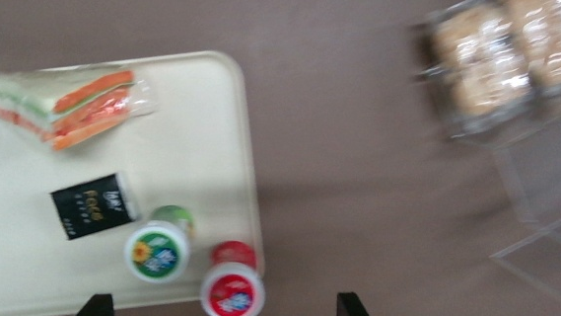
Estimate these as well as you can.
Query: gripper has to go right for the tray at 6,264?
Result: No.
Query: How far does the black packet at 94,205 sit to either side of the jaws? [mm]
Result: Left: 153 mm.
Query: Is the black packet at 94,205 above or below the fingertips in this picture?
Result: Above.
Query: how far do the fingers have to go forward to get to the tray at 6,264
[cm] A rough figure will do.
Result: Approx. 26 cm.
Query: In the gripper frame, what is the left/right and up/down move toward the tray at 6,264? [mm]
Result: Left: 269 mm, then down: 90 mm.
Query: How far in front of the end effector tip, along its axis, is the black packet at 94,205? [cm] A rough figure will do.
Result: Approx. 23 cm.
